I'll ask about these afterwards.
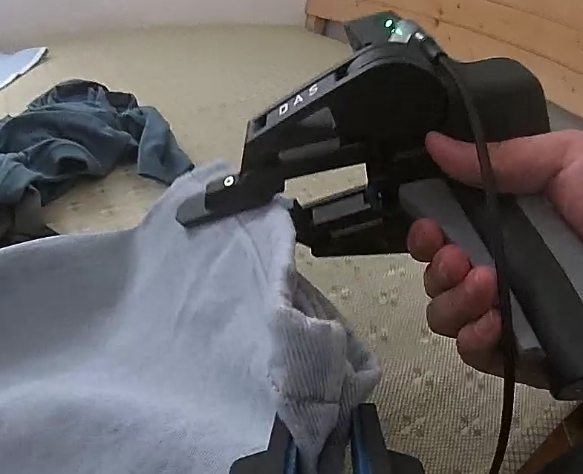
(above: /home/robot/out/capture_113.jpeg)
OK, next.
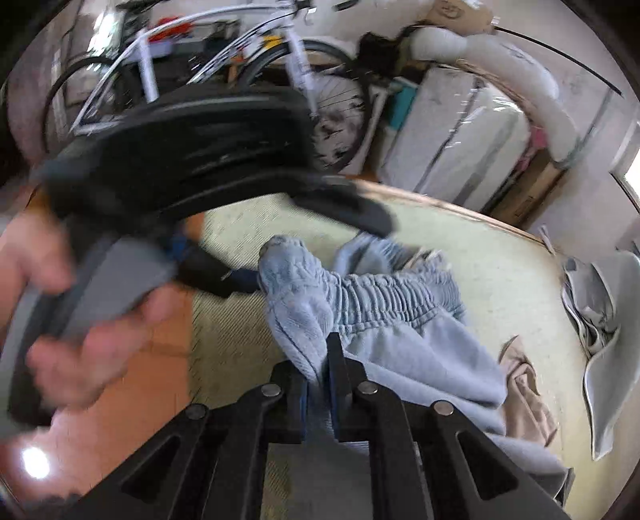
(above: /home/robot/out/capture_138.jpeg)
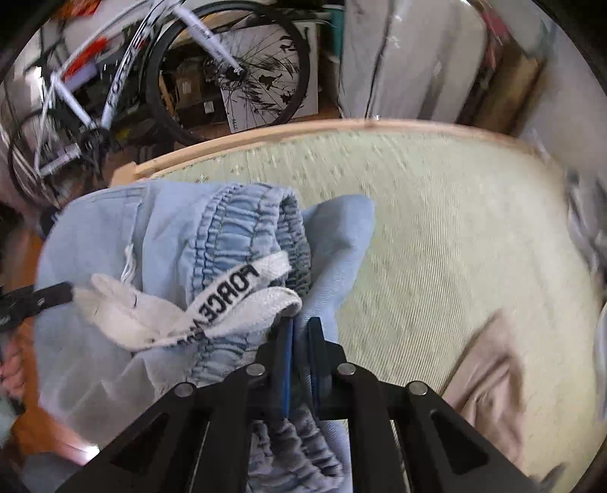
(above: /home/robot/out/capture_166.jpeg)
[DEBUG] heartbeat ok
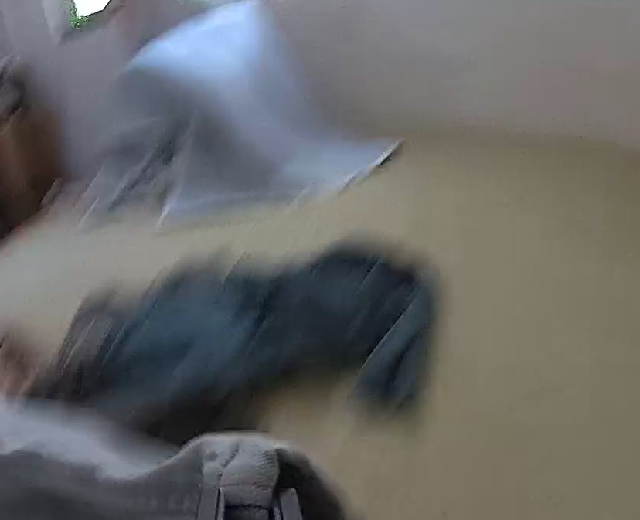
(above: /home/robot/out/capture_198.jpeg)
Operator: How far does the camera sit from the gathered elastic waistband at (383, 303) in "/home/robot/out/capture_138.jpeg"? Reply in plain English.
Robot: It's 18.8 cm away.
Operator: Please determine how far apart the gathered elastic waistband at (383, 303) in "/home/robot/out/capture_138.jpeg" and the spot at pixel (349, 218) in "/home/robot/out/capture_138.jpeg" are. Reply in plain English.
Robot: Estimated: 11.3 cm.
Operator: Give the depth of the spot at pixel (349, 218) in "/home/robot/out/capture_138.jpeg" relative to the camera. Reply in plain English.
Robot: 9.2 cm.
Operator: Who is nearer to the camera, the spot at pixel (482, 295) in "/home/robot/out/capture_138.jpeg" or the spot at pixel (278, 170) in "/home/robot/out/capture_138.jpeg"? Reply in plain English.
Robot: Going with the spot at pixel (278, 170) in "/home/robot/out/capture_138.jpeg".
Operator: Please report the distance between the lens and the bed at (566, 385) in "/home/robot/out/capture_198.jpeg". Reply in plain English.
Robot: That's 44.2 cm.
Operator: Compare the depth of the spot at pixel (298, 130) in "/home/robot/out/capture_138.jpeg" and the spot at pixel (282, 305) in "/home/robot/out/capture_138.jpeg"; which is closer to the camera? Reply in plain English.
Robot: The spot at pixel (298, 130) in "/home/robot/out/capture_138.jpeg" is the nearer one.
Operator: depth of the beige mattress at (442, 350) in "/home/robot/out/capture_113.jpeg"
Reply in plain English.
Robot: 29.7 cm, roughly.
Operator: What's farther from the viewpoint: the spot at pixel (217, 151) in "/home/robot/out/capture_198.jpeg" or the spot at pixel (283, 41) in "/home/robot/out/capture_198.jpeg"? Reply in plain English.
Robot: The spot at pixel (283, 41) in "/home/robot/out/capture_198.jpeg" sits farther back.
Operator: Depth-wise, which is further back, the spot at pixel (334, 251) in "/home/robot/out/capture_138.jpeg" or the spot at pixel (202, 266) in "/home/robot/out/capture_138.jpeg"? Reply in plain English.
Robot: The spot at pixel (334, 251) in "/home/robot/out/capture_138.jpeg", by depth.
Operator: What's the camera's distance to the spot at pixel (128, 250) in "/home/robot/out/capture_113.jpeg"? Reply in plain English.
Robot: The spot at pixel (128, 250) in "/home/robot/out/capture_113.jpeg" sits about 23.4 cm away.
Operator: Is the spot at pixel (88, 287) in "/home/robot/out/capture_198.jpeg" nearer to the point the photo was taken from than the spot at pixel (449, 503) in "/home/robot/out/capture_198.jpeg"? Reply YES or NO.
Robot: NO
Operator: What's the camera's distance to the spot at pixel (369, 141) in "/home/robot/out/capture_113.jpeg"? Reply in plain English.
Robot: It's about 17.9 cm away.
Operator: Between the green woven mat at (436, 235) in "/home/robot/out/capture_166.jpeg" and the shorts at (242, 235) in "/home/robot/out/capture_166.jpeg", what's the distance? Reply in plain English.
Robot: Looks like 18.3 cm.
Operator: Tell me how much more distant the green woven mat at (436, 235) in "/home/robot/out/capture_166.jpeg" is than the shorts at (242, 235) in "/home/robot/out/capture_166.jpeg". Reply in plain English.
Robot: 8.6 cm farther.
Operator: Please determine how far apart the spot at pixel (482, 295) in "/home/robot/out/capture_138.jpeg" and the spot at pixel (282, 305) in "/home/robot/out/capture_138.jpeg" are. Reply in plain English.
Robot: Best guess: 38.0 cm.
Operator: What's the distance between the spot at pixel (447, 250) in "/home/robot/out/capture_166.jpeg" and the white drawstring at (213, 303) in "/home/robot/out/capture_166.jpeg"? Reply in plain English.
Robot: I'd say 20.5 cm.
